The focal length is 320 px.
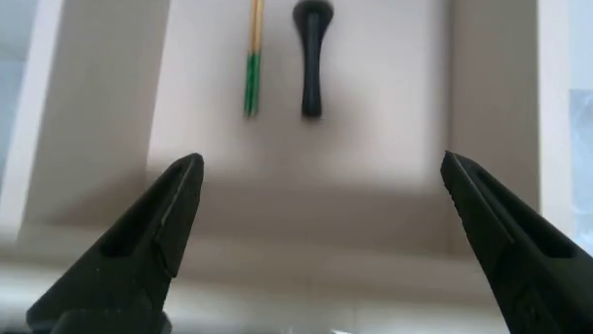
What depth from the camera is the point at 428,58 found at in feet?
1.15

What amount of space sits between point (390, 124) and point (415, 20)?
0.409 ft

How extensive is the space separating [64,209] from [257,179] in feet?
0.55

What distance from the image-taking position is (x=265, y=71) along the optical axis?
1.155ft

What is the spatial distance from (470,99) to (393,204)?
12.7 cm

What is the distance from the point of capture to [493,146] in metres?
0.26

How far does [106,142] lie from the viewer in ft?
0.91

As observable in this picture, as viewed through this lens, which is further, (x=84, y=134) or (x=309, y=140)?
(x=309, y=140)

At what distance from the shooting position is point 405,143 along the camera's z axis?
340 millimetres

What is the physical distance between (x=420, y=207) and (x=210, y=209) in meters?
0.22

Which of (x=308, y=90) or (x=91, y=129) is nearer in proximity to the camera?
(x=91, y=129)

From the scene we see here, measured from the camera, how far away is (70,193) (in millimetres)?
241

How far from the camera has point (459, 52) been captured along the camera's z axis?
332 millimetres

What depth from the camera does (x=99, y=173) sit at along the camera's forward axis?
0.27 m

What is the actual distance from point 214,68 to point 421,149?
0.800 ft

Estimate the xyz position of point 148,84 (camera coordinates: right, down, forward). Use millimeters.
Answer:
(-155, -87, 335)

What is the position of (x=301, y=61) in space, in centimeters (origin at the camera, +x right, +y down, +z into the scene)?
(0.6, -11.8, 35.3)

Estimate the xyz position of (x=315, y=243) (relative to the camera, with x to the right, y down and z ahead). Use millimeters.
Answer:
(20, 80, 331)

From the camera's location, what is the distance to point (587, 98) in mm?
319

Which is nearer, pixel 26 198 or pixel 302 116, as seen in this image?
pixel 26 198

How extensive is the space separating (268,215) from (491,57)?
0.832 ft
